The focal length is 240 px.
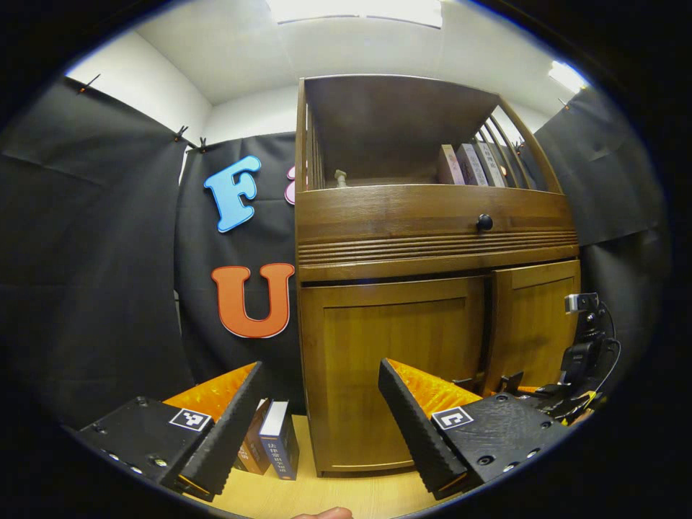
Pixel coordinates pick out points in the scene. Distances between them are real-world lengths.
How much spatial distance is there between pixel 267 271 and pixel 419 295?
20.28 inches

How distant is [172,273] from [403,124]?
0.94 m

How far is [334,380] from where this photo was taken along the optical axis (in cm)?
27.5

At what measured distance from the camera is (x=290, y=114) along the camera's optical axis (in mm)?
1214

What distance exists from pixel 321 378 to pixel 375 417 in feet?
0.41

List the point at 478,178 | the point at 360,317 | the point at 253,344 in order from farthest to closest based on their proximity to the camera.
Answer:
the point at 253,344
the point at 478,178
the point at 360,317

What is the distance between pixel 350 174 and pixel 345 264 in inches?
19.86

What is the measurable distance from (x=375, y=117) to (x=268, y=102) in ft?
4.07

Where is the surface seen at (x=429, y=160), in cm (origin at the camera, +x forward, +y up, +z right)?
(69.5, 38.7, 29.7)

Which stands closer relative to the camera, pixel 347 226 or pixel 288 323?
pixel 347 226

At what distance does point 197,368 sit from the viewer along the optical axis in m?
0.64

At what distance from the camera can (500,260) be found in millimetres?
286

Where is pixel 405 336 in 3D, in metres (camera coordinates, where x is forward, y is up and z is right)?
(0.280, -0.113, 0.079)

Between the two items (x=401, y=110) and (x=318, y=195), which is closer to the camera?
(x=318, y=195)

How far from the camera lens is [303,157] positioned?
1.135 ft

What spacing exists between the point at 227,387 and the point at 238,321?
0.65 metres

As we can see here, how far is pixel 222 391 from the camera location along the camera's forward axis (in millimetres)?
88

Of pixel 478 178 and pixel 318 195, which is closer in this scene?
pixel 318 195

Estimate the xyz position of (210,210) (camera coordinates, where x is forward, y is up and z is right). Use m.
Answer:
(0.728, 0.210, -0.498)

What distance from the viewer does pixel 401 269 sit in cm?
28.1

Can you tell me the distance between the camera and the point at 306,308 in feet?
0.90

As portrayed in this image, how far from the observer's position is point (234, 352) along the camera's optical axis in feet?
2.13

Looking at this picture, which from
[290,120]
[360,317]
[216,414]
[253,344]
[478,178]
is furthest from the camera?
[290,120]
